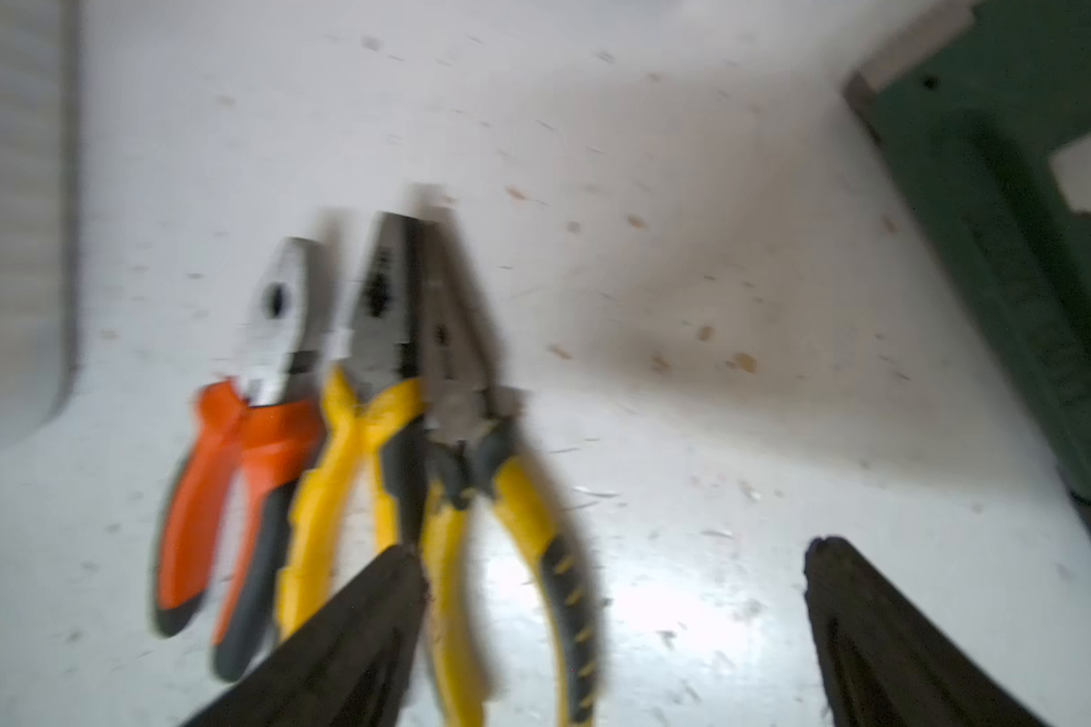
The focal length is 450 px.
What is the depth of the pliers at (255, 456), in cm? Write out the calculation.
True size ≈ 4.1 cm
Edge pixels: (195, 440), (303, 470)
Size in pixels = √((303 - 195)² + (470 - 440)²) = 112 px
Depth = focal length × true size / size in pixels = 450 × 4.1 / 112 = 16.5 cm
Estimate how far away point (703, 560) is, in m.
0.141
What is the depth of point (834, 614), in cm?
8.5
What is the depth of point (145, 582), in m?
0.191
